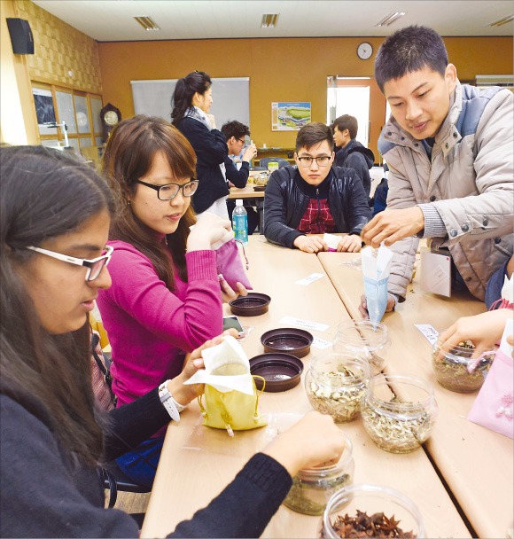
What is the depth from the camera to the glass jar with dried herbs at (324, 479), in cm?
74.4
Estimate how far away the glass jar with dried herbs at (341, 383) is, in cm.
98.5
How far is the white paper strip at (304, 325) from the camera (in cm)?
150.5
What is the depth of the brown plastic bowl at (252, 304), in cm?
163.8
